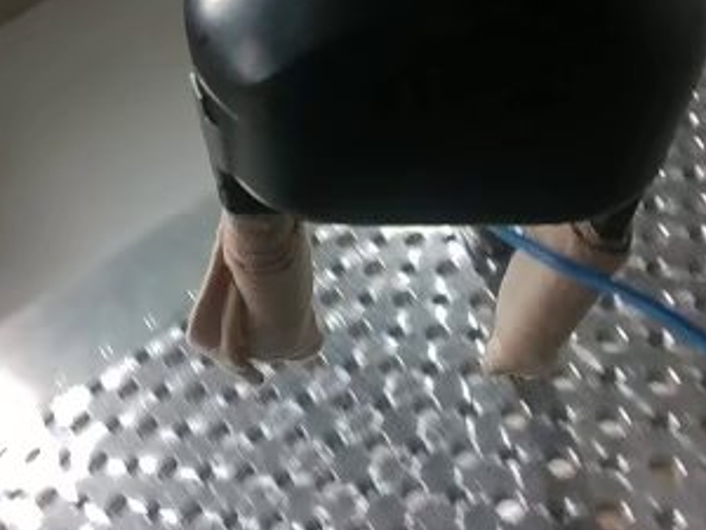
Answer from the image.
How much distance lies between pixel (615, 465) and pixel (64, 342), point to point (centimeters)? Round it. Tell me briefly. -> From pixel (615, 465) to pixel (64, 342) it is 21 centimeters.
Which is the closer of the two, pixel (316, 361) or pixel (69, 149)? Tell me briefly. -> Depth-wise, of pixel (316, 361) and pixel (69, 149), the nearer is pixel (316, 361).
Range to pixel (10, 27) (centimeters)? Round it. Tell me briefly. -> Looking through the camera, pixel (10, 27) is about 208 centimeters away.
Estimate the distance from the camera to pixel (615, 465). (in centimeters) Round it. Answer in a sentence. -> From the look of it, pixel (615, 465) is 20 centimeters from the camera.
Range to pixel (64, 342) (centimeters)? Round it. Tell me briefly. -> The z-distance from the camera to pixel (64, 342) is 29 centimeters.
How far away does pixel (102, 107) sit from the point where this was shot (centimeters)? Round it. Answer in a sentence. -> From where the picture was taken, pixel (102, 107) is about 168 centimeters away.
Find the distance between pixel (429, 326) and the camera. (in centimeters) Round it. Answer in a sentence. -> In this image, the depth of pixel (429, 326) is roughly 25 centimeters.
